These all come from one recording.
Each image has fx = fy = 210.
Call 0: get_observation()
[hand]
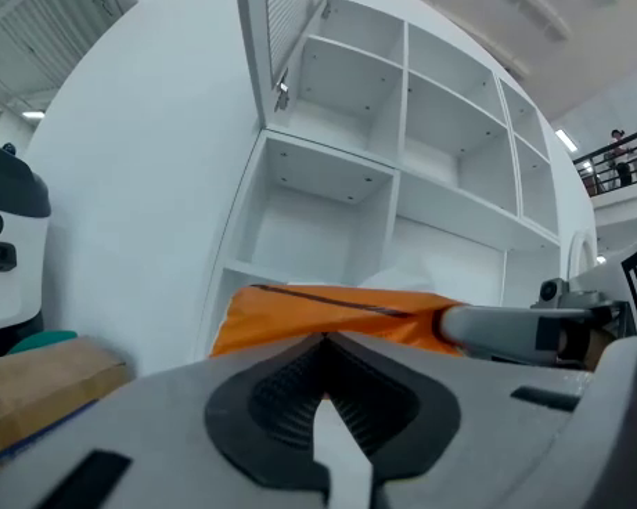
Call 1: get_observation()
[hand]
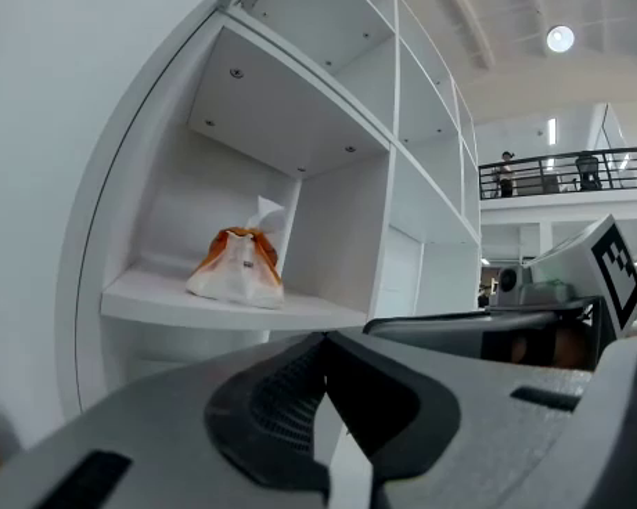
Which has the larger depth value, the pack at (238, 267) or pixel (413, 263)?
pixel (413, 263)
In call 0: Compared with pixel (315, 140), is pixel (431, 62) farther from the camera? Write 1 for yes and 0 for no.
1
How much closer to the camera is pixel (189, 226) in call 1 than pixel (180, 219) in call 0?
208 millimeters
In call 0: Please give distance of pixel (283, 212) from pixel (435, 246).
~507 millimeters
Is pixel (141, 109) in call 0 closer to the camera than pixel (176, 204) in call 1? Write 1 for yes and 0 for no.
0
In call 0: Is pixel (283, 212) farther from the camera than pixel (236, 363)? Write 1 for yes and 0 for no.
1
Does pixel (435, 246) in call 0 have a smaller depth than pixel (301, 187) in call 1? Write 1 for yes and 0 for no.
0
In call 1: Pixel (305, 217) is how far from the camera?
~398 millimeters
